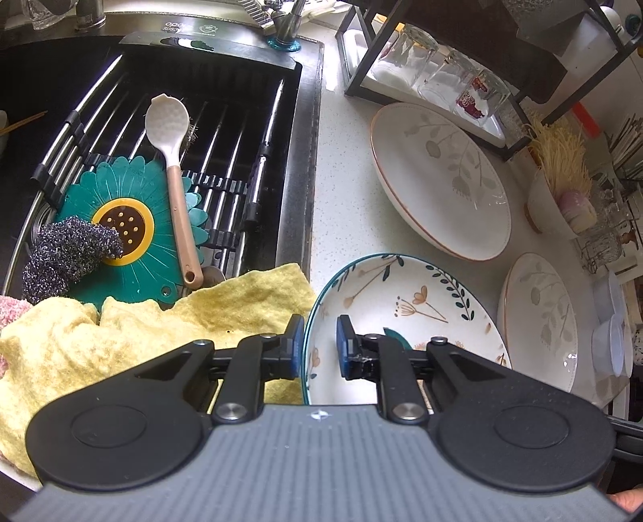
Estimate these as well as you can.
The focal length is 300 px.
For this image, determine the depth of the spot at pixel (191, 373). 2.9in.
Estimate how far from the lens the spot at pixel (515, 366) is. 9.7in.
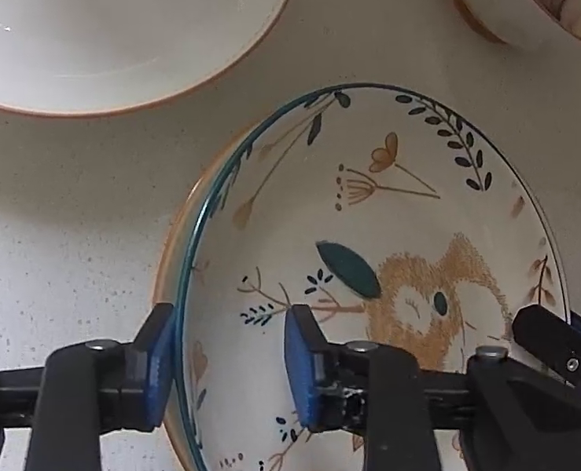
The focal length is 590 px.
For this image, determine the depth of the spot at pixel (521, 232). 9.2in.
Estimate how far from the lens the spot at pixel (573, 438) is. 2.8in.
